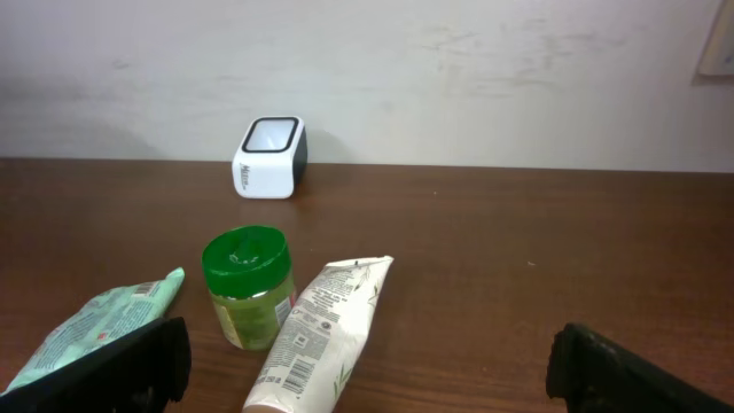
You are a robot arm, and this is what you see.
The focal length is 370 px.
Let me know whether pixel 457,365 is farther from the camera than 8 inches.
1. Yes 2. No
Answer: 1
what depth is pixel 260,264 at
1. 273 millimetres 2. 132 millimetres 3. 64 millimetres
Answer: 1
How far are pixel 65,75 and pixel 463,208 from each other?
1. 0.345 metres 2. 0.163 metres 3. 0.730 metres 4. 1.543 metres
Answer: 3
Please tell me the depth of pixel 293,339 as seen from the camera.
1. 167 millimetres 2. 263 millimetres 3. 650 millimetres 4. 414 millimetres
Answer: 2
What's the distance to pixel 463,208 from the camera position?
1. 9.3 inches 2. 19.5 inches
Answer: 2
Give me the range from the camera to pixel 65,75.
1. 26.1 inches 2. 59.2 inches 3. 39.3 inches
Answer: 1
